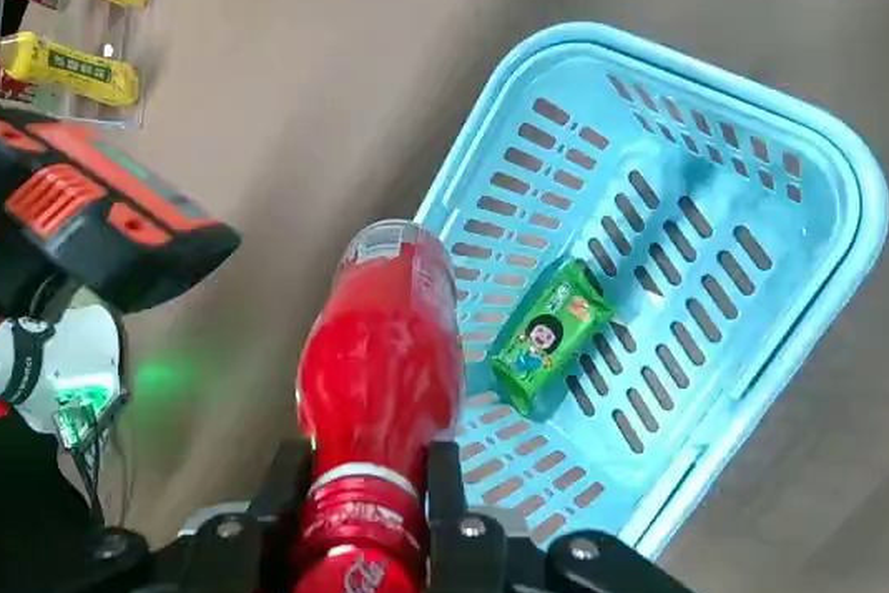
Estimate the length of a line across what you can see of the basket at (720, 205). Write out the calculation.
Physical size ≈ 22.9 cm
Edges: (436, 181), (781, 388)
Apparent size = sqrt((781 - 436)^2 + (388 - 181)^2) = 402 px
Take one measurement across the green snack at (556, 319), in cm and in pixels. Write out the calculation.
Physical size ≈ 11.5 cm
Edges: (502, 384), (589, 281)
Apparent size = sqrt((589 - 502)^2 + (384 - 281)^2) = 135 px
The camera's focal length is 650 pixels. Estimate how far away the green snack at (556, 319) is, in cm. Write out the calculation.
Depth = focal length * physical size / apparent size = 650 * 11.5 / 135 = 55.4 cm
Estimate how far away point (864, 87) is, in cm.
44.8
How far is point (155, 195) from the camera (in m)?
0.23
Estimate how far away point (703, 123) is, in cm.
39.2
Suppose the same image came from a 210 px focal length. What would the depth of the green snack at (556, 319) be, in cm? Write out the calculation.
Depth = focal length * physical size / apparent size = 210 * 11.5 / 135 = 17.9 cm
